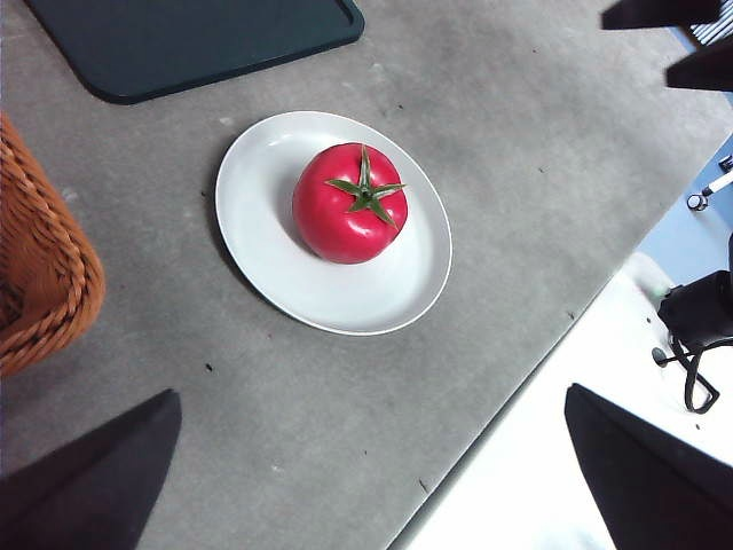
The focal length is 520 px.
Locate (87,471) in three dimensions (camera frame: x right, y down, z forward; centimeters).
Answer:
(-4.9, 3.3, 8.8)

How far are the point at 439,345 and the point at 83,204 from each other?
261 mm

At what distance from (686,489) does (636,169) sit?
63.2 centimetres

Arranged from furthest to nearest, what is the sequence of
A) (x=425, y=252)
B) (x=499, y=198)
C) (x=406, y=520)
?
1. (x=499, y=198)
2. (x=425, y=252)
3. (x=406, y=520)

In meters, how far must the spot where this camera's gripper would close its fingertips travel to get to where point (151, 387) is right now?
0.220

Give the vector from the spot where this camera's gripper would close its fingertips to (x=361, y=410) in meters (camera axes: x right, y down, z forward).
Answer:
(-0.010, 0.061, 0.226)

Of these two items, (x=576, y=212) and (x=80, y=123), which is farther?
(x=576, y=212)

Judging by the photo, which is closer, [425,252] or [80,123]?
[80,123]

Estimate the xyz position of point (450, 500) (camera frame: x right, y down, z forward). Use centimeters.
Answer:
(5.1, 15.1, 35.0)

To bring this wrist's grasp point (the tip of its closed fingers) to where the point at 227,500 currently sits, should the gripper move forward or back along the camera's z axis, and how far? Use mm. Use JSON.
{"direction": "forward", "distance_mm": 169}

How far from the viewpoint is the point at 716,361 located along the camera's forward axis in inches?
21.38

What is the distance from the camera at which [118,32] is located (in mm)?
379

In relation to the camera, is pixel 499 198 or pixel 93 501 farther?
pixel 499 198

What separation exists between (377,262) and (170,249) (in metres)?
0.149

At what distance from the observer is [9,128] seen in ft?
0.859

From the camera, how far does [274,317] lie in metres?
0.349

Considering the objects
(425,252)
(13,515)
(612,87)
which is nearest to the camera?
(13,515)

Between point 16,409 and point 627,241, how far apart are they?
0.551 metres

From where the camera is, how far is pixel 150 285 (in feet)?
1.055

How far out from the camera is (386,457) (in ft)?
1.126

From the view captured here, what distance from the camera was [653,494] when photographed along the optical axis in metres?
0.089

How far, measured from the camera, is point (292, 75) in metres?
0.447

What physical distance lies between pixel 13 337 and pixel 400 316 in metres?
0.235

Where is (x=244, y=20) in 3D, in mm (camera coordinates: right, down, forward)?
(-110, -215, 440)

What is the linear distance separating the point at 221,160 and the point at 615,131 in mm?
496

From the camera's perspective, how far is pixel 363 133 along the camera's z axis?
43.6 cm

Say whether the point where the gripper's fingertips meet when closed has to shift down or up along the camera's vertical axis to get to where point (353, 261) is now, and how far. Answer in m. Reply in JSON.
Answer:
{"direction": "up", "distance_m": 0.039}
